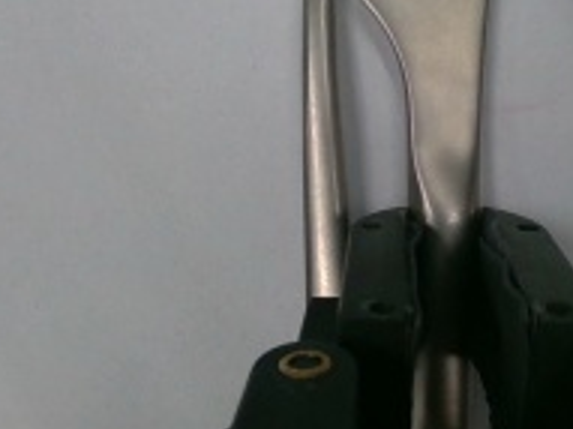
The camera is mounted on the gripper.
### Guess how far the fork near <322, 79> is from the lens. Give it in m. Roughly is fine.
0.10 m

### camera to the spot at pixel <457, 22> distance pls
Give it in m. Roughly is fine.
0.10 m

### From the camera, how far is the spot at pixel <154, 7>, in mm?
112 mm

